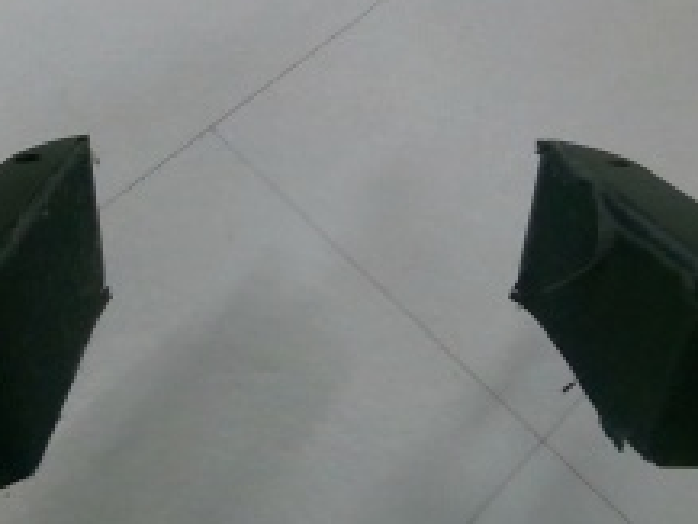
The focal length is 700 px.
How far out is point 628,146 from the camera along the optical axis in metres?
0.159

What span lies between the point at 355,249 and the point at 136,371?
0.050 m

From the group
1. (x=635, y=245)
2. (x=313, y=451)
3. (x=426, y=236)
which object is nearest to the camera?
(x=635, y=245)

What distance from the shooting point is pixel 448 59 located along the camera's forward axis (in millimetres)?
165

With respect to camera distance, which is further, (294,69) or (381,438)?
(294,69)

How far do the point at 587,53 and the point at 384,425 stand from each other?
0.329 ft

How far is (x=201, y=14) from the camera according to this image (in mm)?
166

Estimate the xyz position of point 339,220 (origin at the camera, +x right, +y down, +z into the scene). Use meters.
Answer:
(-0.003, -0.009, 0.146)

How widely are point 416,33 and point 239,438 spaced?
0.102 meters

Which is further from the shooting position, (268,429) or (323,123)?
(323,123)

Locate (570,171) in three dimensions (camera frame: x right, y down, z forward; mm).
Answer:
(30, -13, 101)

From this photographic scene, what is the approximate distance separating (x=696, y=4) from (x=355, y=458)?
0.451 ft

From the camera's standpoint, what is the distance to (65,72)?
0.509 ft

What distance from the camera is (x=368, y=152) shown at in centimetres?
15.3

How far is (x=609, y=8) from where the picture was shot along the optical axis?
175mm

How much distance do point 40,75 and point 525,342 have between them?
121mm

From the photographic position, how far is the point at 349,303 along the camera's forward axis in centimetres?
13.8

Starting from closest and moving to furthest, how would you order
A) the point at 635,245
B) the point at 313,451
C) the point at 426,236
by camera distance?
the point at 635,245, the point at 313,451, the point at 426,236

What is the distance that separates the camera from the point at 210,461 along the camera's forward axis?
4.84 inches

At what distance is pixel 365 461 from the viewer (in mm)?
126

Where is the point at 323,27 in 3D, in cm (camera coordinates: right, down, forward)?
(-0.7, -5.6, 16.7)

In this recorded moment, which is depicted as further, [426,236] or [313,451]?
[426,236]
